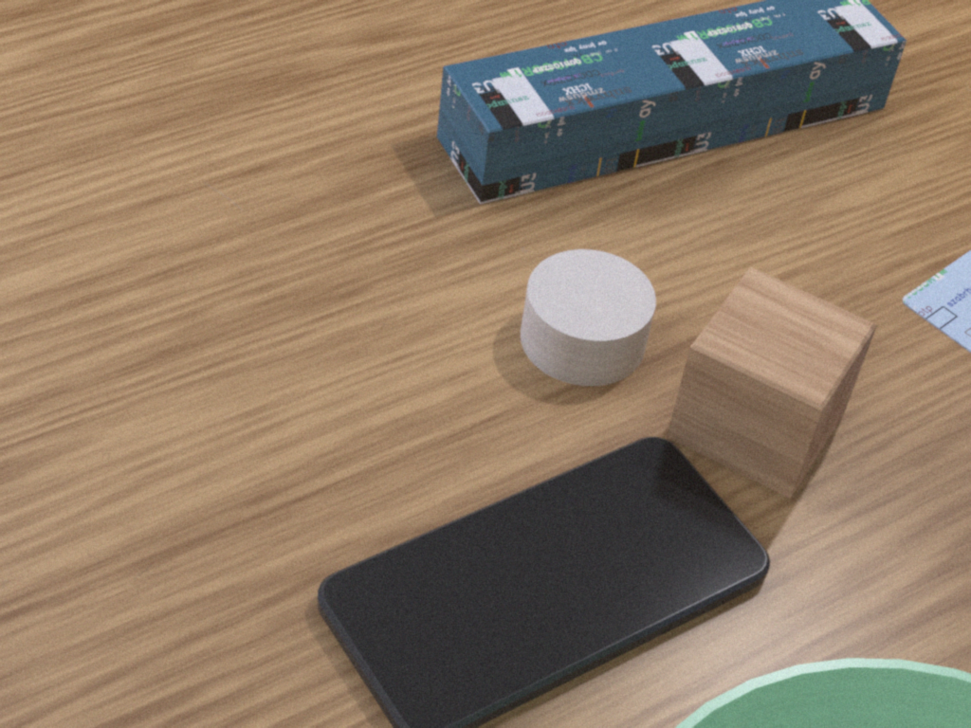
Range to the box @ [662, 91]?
around 69.4cm
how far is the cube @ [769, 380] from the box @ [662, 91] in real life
around 17.1cm
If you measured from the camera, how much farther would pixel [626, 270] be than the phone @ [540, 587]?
around 8.4cm
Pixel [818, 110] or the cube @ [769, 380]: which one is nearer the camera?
the cube @ [769, 380]
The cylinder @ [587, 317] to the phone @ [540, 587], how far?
around 11.3cm
